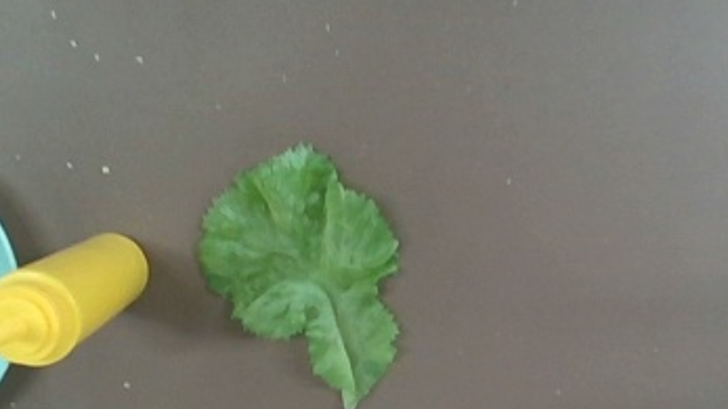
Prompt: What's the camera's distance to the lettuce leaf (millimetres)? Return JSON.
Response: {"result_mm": 513}

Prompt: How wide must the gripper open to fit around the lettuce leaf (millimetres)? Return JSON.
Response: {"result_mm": 146}

